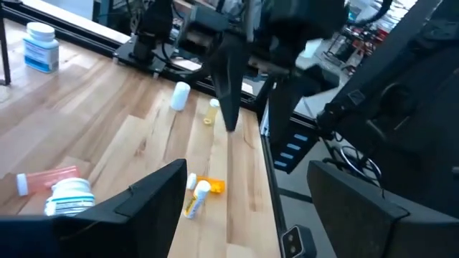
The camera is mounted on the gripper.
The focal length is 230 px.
Should the camera pan right to bring the white cap near (21, 179) to the centre of the shot?
A. yes
B. no
B. no
After mirroring the image left-to-right, is the orange bottle near (36, 182) on the left or right side?
A. right
B. left
A. right
If the right side of the image is trimmed away right up to the gripper, is the white cap near (21, 179) removed?
A. no
B. yes
A. no
